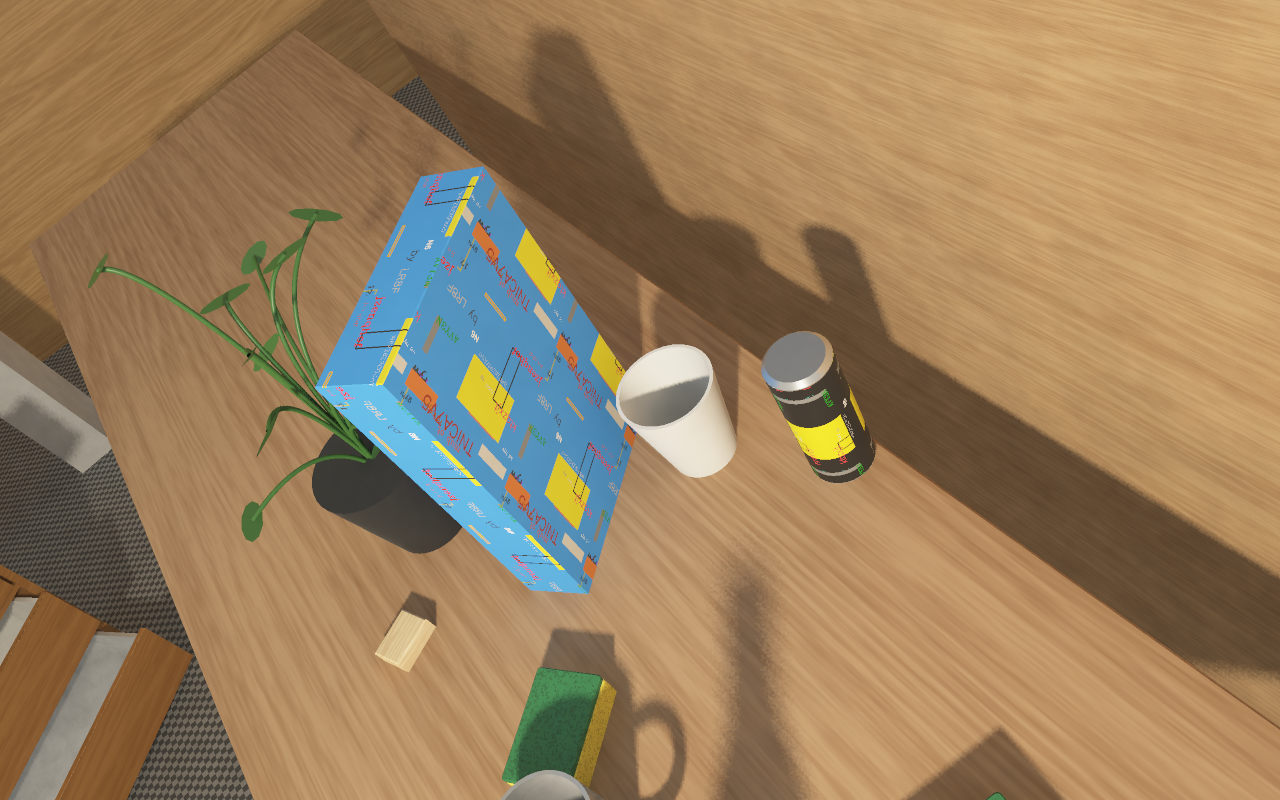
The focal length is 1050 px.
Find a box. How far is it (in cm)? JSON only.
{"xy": [487, 382], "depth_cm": 75.0}
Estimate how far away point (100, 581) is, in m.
2.385
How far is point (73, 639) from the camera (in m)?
1.979
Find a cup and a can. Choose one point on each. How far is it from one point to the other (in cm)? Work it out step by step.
Cup: pixel (671, 397), depth ≈ 89.7 cm
Can: pixel (819, 406), depth ≈ 74.8 cm
Gap in the image plane ≈ 10.1 cm
Depth gap = 89.7 − 74.8 = 14.9 cm
Total distance = √(gap in the image plane² + depth gap²) = √(10.1² + 14.9²) = 18.0 cm
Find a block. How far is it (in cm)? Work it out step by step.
Pixel: (405, 640)
Opposite edges: (391, 663), (419, 616)
Size in pixels = √((419 − 391)² + (663 − 616)²) = 55 px
Physical size ≈ 4.5 cm
Depth = focal length × physical size / size in pixels = 1050 × 4.5 / 55 = 85.9 cm
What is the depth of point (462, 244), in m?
0.729
